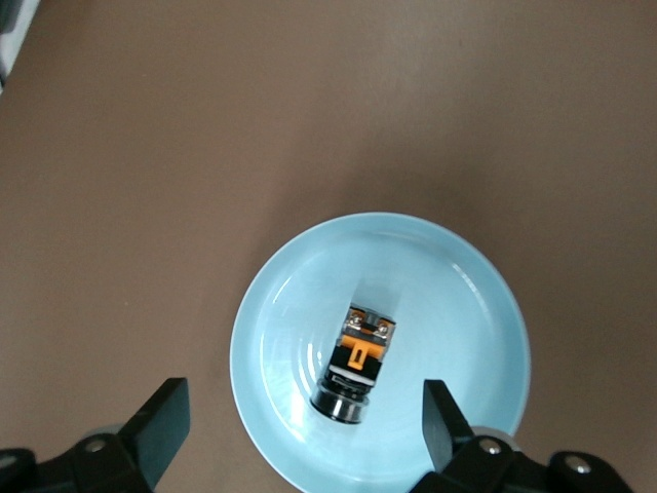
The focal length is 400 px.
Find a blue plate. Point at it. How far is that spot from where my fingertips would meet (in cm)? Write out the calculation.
Where the fingertips would meet: at (306, 401), depth ≈ 16.4 cm
Blue plate: at (400, 266), depth ≈ 26.1 cm
Ahead = object depth − fingertip depth = 26.1 − 16.4 = 9.7 cm
Right of the fingertips ≈ 5.6 cm
Down from the fingertips ≈ -5.2 cm
Straight-line distance = √(ahead² + right² + down²) = √(9.7² + 5.6² + (-5.2)²) = 12.3 cm
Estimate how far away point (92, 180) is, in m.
0.283
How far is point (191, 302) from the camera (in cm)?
27.5
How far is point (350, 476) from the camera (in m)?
0.253
